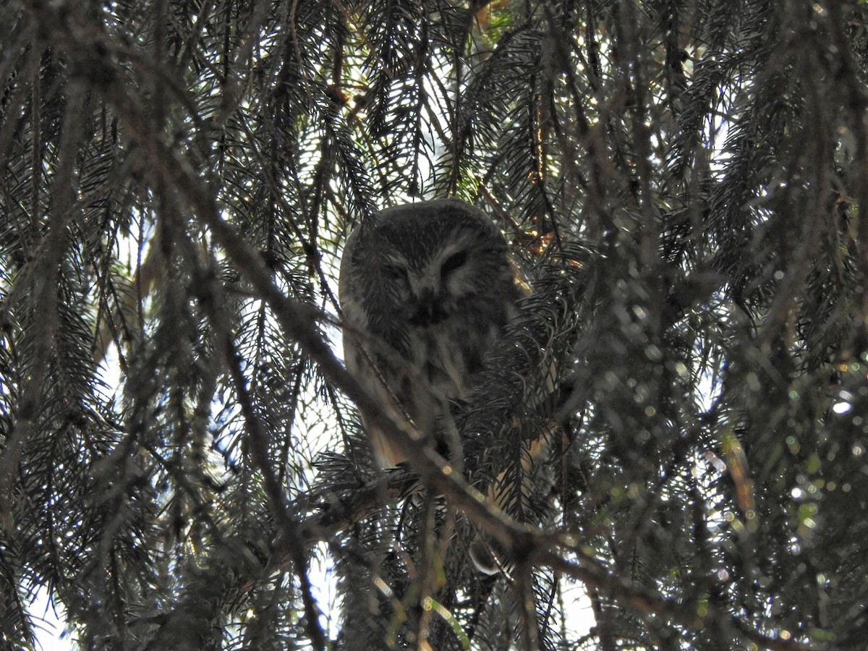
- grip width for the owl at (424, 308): 0.078m
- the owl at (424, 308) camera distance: 0.646m
